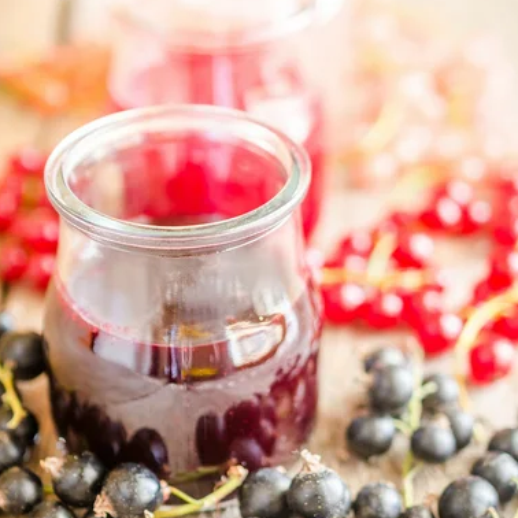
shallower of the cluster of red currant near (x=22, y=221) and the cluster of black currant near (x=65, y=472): the cluster of black currant
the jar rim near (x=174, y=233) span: 50 millimetres
